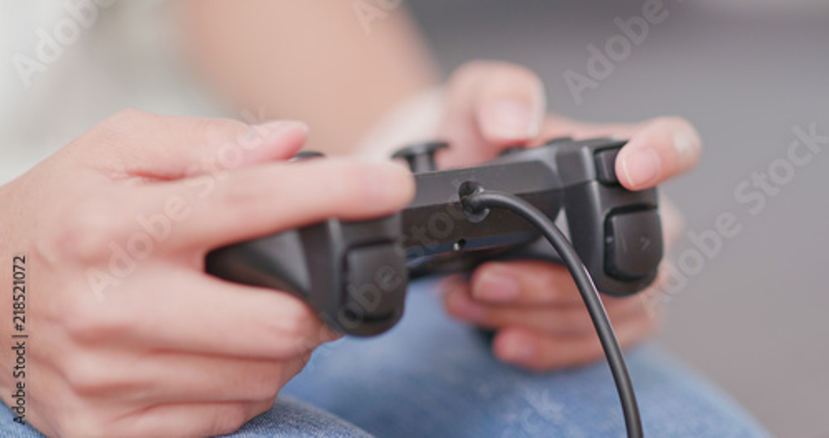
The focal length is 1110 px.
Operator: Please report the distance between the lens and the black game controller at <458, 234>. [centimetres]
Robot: 35.6 centimetres
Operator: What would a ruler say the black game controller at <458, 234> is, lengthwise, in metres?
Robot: 0.145 metres
